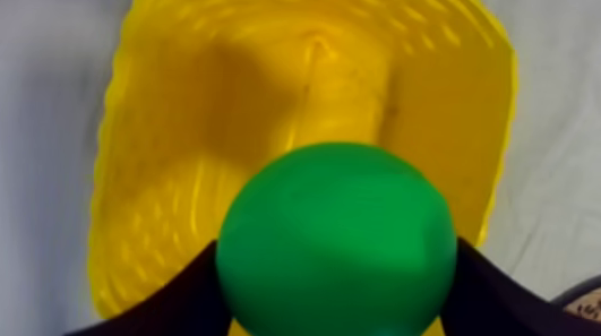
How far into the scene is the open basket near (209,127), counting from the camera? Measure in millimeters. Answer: 285
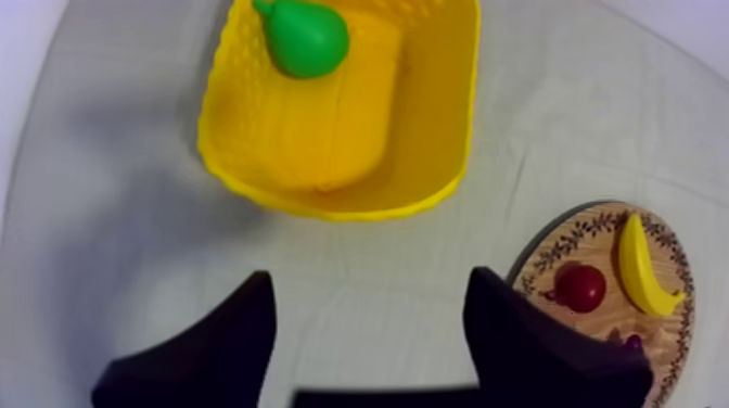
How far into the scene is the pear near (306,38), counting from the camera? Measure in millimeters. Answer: 328
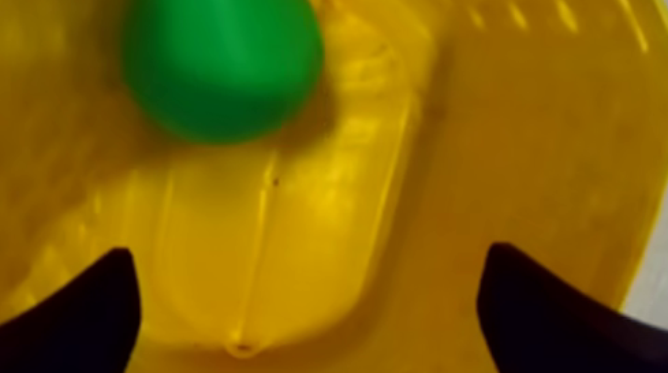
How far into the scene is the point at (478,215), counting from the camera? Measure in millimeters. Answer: 202
